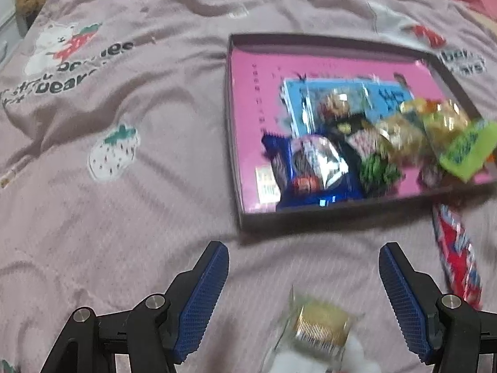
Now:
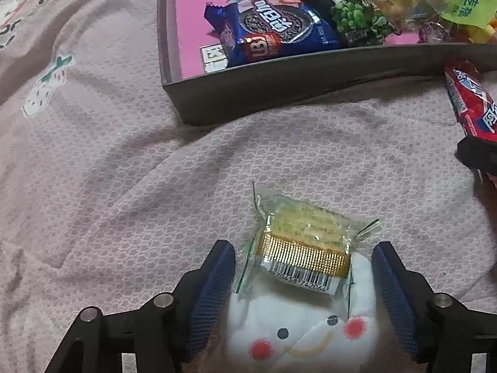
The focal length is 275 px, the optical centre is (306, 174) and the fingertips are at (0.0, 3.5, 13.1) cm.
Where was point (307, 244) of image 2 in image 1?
[323, 326]
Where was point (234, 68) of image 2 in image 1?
[290, 210]
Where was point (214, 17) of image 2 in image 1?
[270, 146]
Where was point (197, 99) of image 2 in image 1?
[258, 223]
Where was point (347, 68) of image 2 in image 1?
[362, 210]
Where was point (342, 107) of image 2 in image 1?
[354, 234]
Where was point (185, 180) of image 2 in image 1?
[244, 273]
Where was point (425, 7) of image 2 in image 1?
[428, 148]
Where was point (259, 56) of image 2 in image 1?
[303, 195]
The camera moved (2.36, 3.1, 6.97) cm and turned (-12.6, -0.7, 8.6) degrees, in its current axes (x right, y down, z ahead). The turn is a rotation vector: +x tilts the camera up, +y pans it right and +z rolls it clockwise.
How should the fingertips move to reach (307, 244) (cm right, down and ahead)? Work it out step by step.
In image 1: (323, 326)
Lens distortion: too large to triangulate
Depth by eye ≈ 10.2 cm
Right of the camera = (x - centre x) * depth / focal length = (307 - 306) * 10.2 / 275 = 0.0 cm
Down from the camera = (y - centre y) * depth / focal length = (244 - 174) * 10.2 / 275 = 2.6 cm
Offset = (right, down, depth) - fingertips = (0.0, 2.6, 10.2) - (0.0, 3.5, 13.1) = (0.0, -0.9, -2.9) cm
Between the fingers? maybe
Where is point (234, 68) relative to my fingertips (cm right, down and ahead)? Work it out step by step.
In image 1: (290, 210)
Lens distortion: too large to triangulate
Depth by eye ≈ 11.1 cm
Right of the camera ≈ -3.1 cm
Down from the camera ≈ -4.6 cm
Offset = (right, down, depth) - fingertips = (-3.1, -4.6, 11.1) - (0.0, 3.5, 13.1) = (-3.1, -8.1, -2.0) cm
Between the fingers? no
